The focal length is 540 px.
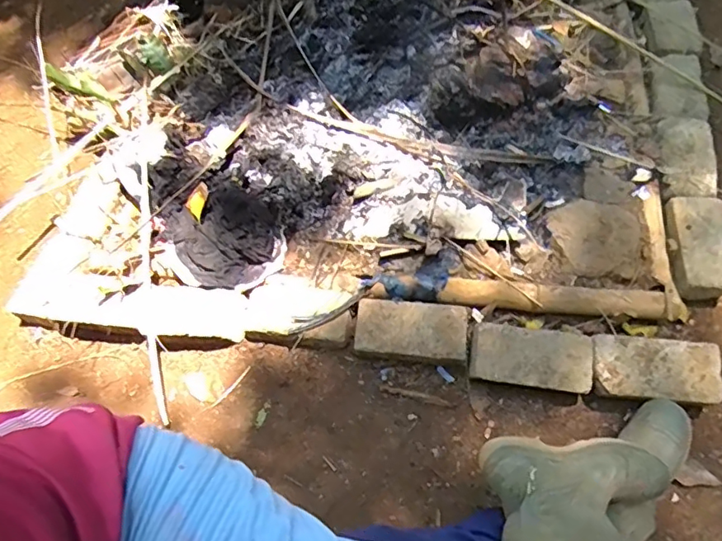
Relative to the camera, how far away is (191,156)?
4.573 ft

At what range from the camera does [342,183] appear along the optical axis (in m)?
1.29

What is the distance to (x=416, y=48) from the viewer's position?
149.5 centimetres

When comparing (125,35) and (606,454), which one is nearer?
(606,454)

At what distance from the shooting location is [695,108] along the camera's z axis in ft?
4.30

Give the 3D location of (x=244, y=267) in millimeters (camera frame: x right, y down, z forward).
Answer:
(-253, -6, 1166)

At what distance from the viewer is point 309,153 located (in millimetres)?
1332

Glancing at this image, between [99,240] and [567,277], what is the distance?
1102 millimetres

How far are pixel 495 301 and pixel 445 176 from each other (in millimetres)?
340

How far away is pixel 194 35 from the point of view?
167.4 centimetres

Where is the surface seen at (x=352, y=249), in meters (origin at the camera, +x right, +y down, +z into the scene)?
(-0.019, -0.046, 1.188)

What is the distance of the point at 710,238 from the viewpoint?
113.6cm

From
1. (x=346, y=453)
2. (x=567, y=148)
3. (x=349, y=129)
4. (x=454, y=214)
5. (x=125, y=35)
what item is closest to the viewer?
(x=346, y=453)

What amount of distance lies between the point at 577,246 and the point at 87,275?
1.07 meters

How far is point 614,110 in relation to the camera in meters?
1.33

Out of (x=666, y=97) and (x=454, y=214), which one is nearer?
(x=454, y=214)

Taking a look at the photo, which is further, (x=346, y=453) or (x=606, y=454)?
(x=346, y=453)

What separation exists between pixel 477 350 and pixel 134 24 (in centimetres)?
141.8

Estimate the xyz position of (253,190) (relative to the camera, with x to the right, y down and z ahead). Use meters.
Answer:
(-0.253, -0.190, 1.266)

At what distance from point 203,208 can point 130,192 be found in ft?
0.77

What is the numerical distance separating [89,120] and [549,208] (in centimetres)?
126.1

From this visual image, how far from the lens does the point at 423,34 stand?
4.925ft

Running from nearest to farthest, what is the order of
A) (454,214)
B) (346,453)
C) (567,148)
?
1. (346,453)
2. (454,214)
3. (567,148)
